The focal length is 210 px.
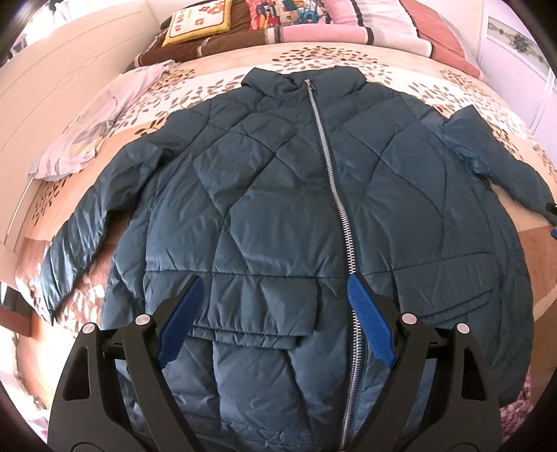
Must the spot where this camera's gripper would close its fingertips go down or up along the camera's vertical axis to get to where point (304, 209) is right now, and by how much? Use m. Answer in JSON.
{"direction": "up", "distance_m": 0.047}

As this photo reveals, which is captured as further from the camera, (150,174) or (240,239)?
(150,174)

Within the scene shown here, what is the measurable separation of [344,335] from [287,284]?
0.059m

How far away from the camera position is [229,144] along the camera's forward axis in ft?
0.848

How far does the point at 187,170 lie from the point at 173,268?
12.4 cm

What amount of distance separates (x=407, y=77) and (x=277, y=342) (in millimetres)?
672

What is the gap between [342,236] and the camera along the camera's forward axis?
0.174m

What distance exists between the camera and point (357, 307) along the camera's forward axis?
9.5 centimetres

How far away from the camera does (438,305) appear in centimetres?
12.9

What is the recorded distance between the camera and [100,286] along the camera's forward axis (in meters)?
0.211

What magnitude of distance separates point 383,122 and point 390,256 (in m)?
0.219

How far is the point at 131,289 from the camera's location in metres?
0.175

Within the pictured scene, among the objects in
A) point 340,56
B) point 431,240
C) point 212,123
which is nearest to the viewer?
point 431,240

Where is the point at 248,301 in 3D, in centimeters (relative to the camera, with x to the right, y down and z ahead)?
(-2.1, 6.0, 15.3)

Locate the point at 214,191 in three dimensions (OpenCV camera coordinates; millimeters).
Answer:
(-62, -32, 212)

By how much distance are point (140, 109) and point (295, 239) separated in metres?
0.611

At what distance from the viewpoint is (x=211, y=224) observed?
7.45 inches

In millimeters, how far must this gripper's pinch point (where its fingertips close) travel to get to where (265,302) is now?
33

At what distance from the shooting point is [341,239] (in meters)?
0.173

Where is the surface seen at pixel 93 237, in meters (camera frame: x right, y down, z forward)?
(-0.252, 0.021, 0.214)

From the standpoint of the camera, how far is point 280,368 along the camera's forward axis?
13.3 cm

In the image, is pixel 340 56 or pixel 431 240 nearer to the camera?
pixel 431 240

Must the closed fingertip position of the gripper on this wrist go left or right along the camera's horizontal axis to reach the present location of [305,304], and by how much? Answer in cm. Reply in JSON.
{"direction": "right", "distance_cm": 2.3}

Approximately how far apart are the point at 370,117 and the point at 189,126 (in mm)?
281

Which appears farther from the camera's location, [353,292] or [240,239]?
[240,239]

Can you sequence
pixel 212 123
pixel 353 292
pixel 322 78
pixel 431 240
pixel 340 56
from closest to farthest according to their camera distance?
pixel 353 292 < pixel 431 240 < pixel 212 123 < pixel 322 78 < pixel 340 56

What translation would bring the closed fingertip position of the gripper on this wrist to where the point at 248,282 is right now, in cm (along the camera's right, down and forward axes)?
(-2.0, 1.2, 2.9)
